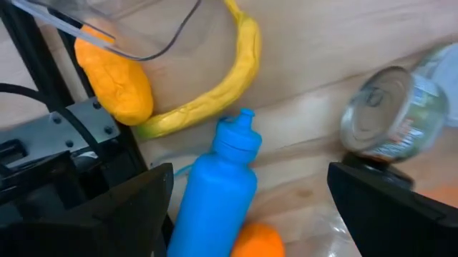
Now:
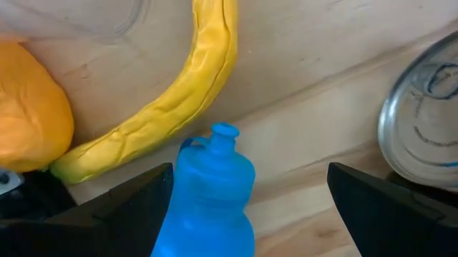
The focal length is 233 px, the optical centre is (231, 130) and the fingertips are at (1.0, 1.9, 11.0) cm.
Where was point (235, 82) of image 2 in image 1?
[256, 86]
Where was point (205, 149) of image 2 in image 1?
[234, 123]
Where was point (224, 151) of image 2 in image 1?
[245, 125]
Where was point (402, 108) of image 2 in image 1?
[355, 113]
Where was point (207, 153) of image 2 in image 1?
[235, 125]
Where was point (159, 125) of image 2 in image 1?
[210, 106]
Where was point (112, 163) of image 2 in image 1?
[178, 126]
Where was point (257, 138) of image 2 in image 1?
[265, 123]
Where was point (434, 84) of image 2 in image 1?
[371, 98]
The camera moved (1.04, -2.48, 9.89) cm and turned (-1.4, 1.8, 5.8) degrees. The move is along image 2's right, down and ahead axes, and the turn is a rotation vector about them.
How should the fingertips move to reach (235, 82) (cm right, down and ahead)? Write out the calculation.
Same point in image 1: (256, 86)
Lens distortion: small
With the camera's turn undone = (256, 86) rotated by (1.4, -1.8, -5.8) degrees = (244, 78)
Disparity in x = 244 − 235 = 9 px, too small to triangulate
Estimated depth ≈ 16.0 cm
Right of the camera = (x − centre x) × depth ÷ focal length = (235 − 231) × 16.0 ÷ 233 = 0.3 cm
Down from the camera = (y − centre y) × depth ÷ focal length = (82 − 130) × 16.0 ÷ 233 = -3.3 cm
Offset = (right, down, depth) − fingertips = (0.3, -3.3, 16.0) − (1.0, 1.9, 11.0) = (-0.7, -5.2, 5.0) cm
Would the fingertips close on that exact spot? no
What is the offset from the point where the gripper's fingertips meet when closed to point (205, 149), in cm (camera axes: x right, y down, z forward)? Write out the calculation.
Same point in image 1: (234, 123)
Lens distortion: small
With the camera's turn undone = (234, 123) rotated by (1.4, -1.8, -5.8) degrees = (226, 117)
Disparity in y = 117 − 149 = -32 px
Pixels from centre = 117 − 130 = -13 px
Depth = (focal length × move down − pixels from centre × move ahead) ÷ disparity = (233 × (-2.48) − (-13) × 9.89) ÷ (-32) = (-577.84 − (-128.57)) ÷ (-32) = -449.27 ÷ (-32) = 14.0 cm
Right of the camera = (x − centre x) × depth ÷ focal length = (205 − 231) × 14.0 ÷ 233 = -1.6 cm
Down from the camera = (y − centre y) × depth ÷ focal length = (149 − 130) × 14.0 ÷ 233 = 1.1 cm
Offset = (right, down, depth) − fingertips = (-1.6, 1.1, 14.0) − (1.0, 1.9, 11.0) = (-2.6, -0.8, 3.0) cm
Would the fingertips close on that exact spot? no
